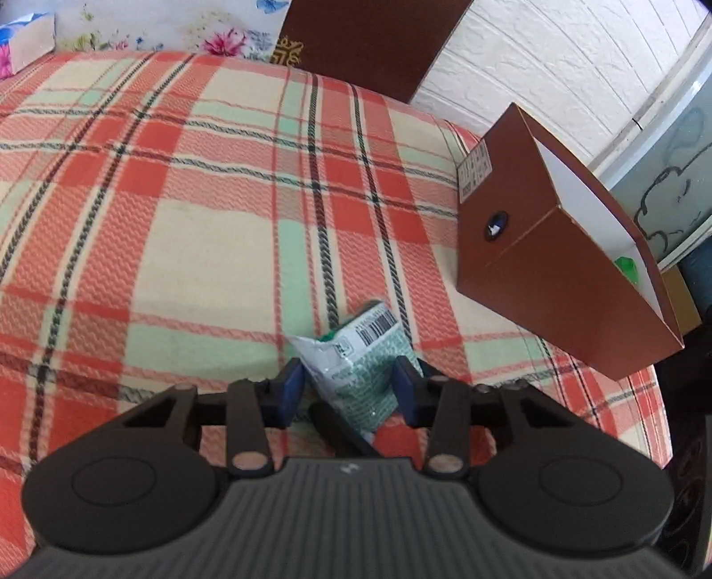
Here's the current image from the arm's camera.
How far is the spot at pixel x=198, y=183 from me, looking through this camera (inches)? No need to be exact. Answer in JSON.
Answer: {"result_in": 8}
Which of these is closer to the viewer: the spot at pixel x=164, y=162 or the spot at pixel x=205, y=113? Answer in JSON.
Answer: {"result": "spot at pixel x=164, y=162"}
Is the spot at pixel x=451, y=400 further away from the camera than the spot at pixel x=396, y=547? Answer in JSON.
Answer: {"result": true}
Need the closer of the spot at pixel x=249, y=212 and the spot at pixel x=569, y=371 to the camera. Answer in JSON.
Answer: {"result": "spot at pixel x=249, y=212"}
